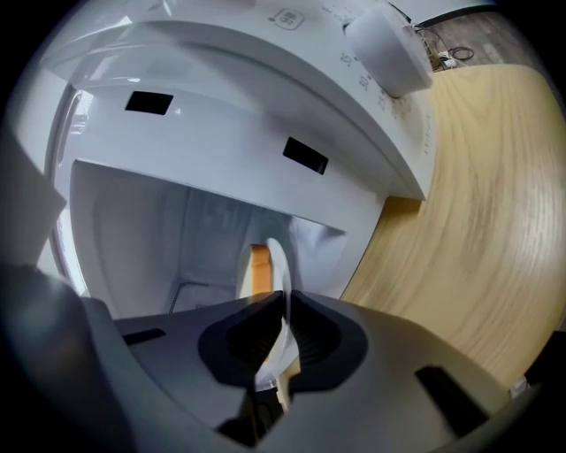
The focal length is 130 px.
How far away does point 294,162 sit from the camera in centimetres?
6.2

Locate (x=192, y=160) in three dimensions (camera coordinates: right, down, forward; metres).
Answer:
(-0.038, -0.027, 0.045)

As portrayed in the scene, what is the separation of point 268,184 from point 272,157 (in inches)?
0.49

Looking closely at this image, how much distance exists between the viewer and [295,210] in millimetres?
70

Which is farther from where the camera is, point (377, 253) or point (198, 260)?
point (198, 260)

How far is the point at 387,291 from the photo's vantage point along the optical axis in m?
0.094

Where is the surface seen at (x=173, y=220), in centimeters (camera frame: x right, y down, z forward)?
(-24.4, -1.0, 24.6)

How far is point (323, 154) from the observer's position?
0.215 ft

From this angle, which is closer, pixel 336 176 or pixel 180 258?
pixel 336 176

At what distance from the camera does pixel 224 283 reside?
360 mm

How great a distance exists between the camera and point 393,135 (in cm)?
3.9

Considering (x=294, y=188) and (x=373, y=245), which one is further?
(x=373, y=245)

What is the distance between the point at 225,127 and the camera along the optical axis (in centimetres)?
4.6

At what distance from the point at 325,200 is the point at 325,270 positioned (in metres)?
0.064

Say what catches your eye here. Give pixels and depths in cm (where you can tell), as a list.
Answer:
- microwave (222, 142): 4.8 cm
- plate (277, 265)
- food (258, 267)

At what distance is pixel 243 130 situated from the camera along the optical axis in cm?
4.9

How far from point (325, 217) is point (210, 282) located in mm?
397

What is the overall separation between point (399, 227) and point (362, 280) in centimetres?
6.2
